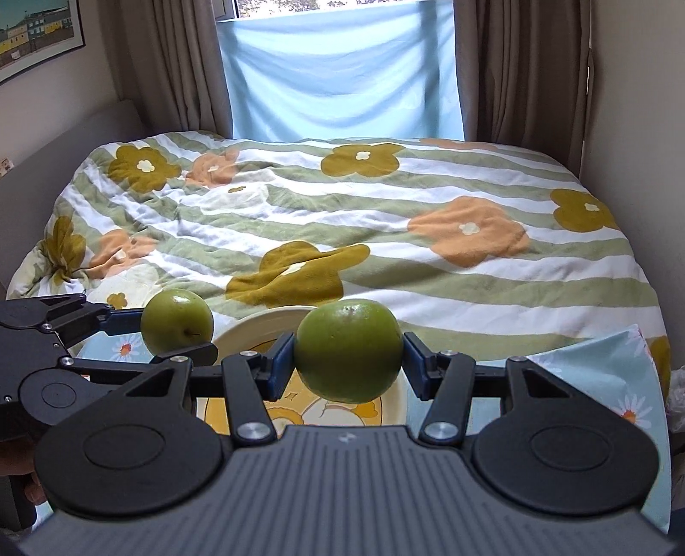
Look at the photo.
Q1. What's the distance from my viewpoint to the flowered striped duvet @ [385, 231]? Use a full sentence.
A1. Relative to the camera, the flowered striped duvet @ [385, 231] sits at a depth of 73.7 cm.

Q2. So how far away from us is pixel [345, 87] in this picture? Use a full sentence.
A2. The distance from the camera to pixel [345, 87] is 128.3 cm.

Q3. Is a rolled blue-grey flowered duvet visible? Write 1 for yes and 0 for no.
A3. 0

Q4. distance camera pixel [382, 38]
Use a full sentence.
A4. Pixel [382, 38] appears at a camera distance of 110.6 cm.

